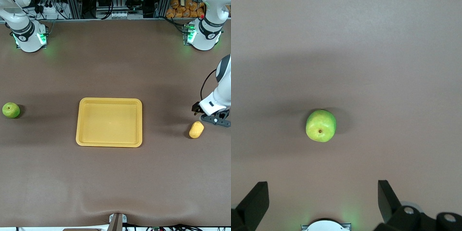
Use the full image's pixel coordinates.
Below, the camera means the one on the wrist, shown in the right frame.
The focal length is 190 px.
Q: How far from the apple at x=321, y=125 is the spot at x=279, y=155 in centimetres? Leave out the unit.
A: 20.1
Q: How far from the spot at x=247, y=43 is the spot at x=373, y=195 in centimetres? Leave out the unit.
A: 59.0
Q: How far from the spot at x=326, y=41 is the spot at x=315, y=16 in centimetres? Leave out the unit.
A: 5.6
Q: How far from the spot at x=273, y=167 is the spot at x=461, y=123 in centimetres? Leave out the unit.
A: 57.5
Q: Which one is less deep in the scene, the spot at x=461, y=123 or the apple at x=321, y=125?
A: apple at x=321, y=125
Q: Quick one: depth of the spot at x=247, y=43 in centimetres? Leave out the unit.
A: 42.8
